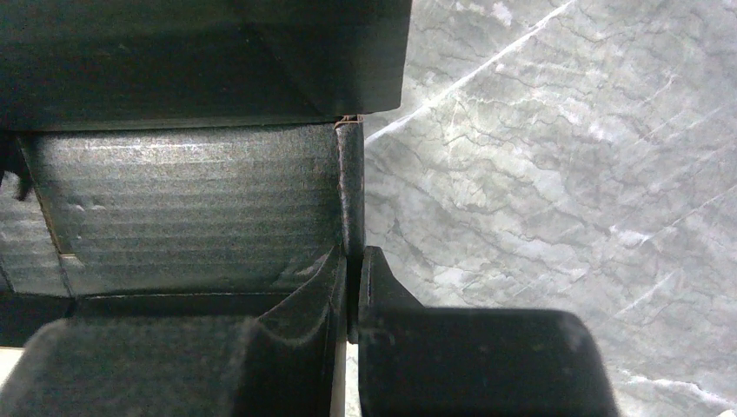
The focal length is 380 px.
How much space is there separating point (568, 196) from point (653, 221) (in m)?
0.038

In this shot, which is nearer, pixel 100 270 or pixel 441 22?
pixel 441 22

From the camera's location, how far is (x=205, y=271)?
0.161 meters

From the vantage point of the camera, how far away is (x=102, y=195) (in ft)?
0.496

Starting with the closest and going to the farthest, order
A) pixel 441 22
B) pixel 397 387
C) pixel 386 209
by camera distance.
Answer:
1. pixel 397 387
2. pixel 441 22
3. pixel 386 209

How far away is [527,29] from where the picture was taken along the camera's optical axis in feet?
0.455

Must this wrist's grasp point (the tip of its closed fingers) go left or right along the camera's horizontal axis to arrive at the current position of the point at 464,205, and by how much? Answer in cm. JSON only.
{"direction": "right", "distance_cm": 4.3}

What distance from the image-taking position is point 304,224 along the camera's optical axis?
0.153 meters

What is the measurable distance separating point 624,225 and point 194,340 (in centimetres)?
17.3

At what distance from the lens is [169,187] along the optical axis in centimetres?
15.0

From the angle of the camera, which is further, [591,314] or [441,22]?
[591,314]

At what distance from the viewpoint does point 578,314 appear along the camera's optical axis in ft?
0.554

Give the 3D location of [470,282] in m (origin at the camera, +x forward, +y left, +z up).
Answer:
(0.168, -0.042, -0.034)

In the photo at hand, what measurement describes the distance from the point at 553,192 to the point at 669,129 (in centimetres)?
4.9

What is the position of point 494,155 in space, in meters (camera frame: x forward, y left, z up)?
(0.152, -0.048, 0.020)

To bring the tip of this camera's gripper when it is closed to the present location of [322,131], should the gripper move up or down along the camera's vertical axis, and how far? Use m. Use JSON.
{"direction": "up", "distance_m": 0.046}

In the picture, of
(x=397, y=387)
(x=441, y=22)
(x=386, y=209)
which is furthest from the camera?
(x=386, y=209)

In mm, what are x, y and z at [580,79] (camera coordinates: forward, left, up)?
(142, -78, 48)

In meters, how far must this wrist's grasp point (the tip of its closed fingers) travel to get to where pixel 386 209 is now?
0.023

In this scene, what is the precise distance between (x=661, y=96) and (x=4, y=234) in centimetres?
26.9

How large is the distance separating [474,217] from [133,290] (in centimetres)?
15.2

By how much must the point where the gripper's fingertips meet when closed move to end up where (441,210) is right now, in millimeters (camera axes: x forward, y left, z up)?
(10, -33, 17)

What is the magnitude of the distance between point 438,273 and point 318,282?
7.9 centimetres

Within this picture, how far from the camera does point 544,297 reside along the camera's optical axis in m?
0.168

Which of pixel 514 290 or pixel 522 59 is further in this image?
pixel 514 290

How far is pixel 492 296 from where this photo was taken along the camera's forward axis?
16.9 cm

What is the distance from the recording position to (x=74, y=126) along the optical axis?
13.4 cm
